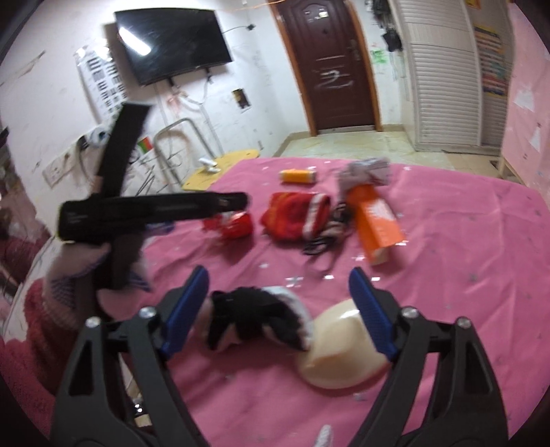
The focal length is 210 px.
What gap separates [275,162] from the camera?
380 mm

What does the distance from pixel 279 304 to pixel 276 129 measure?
8.012ft

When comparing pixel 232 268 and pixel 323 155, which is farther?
pixel 323 155

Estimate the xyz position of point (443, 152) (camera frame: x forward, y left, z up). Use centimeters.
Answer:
(150.2, -158.7, 62.1)

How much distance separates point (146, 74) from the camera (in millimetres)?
746

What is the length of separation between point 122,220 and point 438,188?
1.052 feet

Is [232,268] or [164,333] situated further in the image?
[232,268]

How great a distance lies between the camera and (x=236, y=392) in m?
0.114

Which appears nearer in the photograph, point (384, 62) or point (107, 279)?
point (107, 279)

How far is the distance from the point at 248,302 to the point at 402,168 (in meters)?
0.268

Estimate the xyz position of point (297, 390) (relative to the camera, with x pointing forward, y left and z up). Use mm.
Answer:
(107, -13, -118)

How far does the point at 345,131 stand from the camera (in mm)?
2393

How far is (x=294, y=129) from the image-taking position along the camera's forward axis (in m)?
2.573

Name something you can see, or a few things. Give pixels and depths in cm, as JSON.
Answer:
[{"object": "cream bowl", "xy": [340, 358], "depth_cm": 10.1}, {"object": "black-and-white glove", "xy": [258, 318], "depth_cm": 13.2}]

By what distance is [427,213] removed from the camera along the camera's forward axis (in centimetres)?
19.0

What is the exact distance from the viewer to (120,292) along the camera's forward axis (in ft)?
0.439

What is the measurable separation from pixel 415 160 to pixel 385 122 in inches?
33.56

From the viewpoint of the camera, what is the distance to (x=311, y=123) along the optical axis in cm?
242.8
